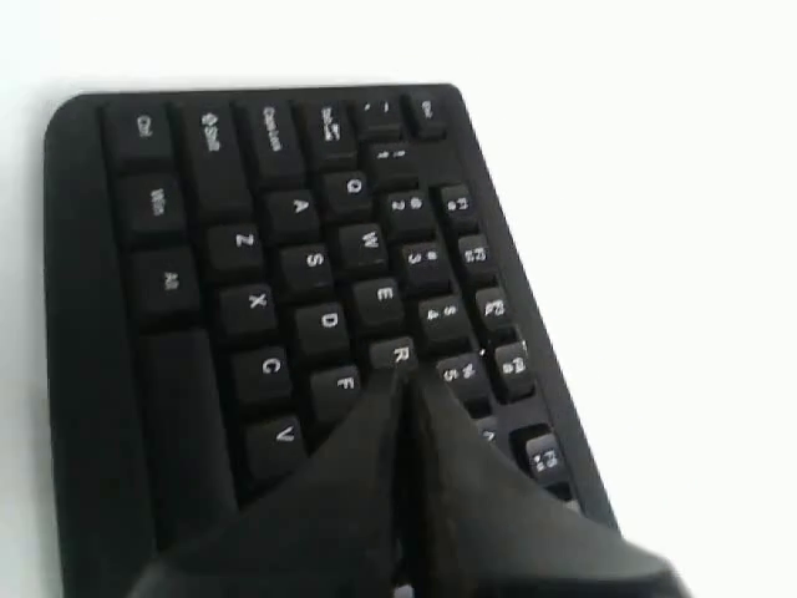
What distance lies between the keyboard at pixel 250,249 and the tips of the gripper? 8.5 centimeters
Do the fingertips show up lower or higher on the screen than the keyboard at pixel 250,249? lower
